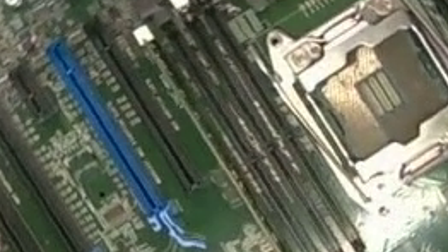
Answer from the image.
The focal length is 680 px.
For the motherboard at pixel (x=305, y=62) to be centred across the width of the image, it must move to the left.
Carrying the motherboard at pixel (x=305, y=62) to the processor socket means a horizontal move to the right in the frame.
